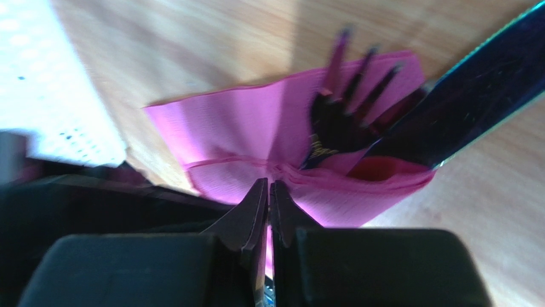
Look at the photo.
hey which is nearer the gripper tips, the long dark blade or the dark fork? The dark fork is the closer one.
